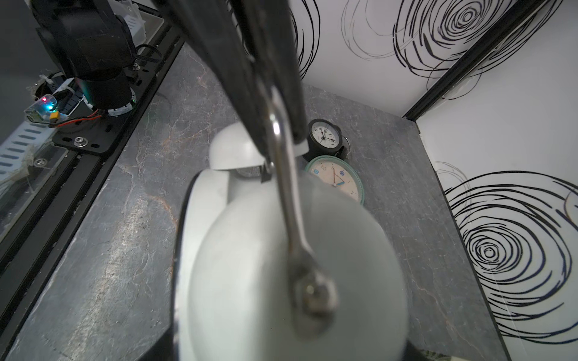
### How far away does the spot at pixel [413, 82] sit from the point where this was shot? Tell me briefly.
Close to 62.0 centimeters.

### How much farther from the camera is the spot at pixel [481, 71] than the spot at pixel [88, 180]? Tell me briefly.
About 26.8 centimeters further away.

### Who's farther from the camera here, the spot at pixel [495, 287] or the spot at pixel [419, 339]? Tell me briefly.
The spot at pixel [495, 287] is farther.

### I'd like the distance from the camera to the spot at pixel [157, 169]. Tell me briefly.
It's 32.4 centimeters away.

